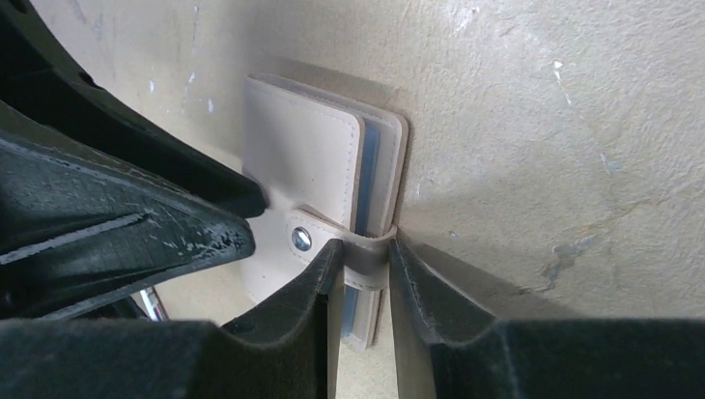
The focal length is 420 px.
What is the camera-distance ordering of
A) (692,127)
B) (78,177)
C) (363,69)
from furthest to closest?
(363,69), (78,177), (692,127)

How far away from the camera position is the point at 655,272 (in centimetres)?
10.0

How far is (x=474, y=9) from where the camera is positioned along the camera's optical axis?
11.6cm

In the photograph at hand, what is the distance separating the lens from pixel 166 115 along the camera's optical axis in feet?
0.870

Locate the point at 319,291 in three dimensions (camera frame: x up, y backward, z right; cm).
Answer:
(-2.1, -9.5, -0.7)

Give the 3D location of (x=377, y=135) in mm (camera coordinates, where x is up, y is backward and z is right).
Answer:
(22, -143, 9)

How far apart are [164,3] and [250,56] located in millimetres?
83

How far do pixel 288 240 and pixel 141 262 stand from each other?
0.054 metres

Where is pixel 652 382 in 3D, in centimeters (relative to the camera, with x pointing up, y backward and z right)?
(-1.4, -3.0, 2.2)

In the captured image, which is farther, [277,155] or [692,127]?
[277,155]

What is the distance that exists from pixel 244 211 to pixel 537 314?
11.7 centimetres

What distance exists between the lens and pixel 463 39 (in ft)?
0.397

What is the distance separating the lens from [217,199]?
0.560ft

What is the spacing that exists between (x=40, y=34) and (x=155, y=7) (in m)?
0.102

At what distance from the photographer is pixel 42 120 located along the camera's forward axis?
0.154 m

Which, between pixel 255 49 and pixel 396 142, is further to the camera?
pixel 255 49

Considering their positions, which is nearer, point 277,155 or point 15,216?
point 15,216

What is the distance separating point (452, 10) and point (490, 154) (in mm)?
43

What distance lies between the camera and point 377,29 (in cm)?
14.1

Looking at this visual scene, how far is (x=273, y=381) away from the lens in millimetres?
51

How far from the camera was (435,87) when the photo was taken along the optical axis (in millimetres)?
131

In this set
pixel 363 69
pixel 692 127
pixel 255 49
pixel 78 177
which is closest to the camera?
pixel 692 127

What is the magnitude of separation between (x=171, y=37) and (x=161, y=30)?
0.037 feet
